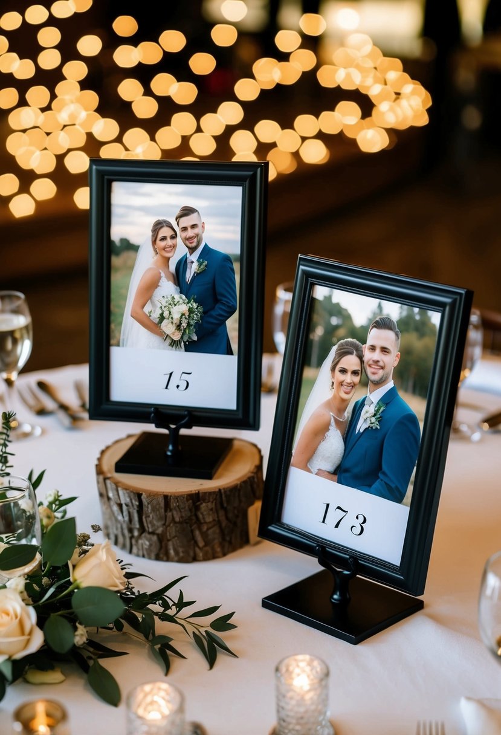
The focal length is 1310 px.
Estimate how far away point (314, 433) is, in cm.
100.5
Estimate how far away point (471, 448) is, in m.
1.291
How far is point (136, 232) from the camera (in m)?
1.101
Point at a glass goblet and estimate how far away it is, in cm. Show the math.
Pixel: (281, 315)
Endpoints: (280, 353), (284, 283)
Span in pixels = sqrt((284 - 280)^2 + (353 - 283)^2) = 70 px
Real span: about 7.3 cm
Distance = focal length * real span / span in pixels = 1310 * 7.3 / 70 = 136.6 cm
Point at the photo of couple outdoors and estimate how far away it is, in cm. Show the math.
Pixel: (365, 399)
Endpoints: (355, 489), (380, 302)
Span in pixels = sqrt((380 - 355)^2 + (489 - 302)^2) = 189 px
Real span: about 14.1 cm
Distance = focal length * real span / span in pixels = 1310 * 14.1 / 189 = 97.7 cm
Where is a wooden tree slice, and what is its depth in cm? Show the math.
Pixel: (179, 506)
Endpoints: (101, 511), (261, 496)
Span in pixels = sqrt((261 - 101)^2 + (511 - 496)^2) = 161 px
Real span: about 13.3 cm
Distance = focal length * real span / span in pixels = 1310 * 13.3 / 161 = 108.2 cm
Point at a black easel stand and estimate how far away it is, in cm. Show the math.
Pixel: (343, 602)
Endpoints: (263, 598), (419, 609)
Span in pixels = sqrt((419 - 263)^2 + (609 - 598)^2) = 156 px
Real span: about 11.9 cm
Distance = focal length * real span / span in pixels = 1310 * 11.9 / 156 = 99.9 cm
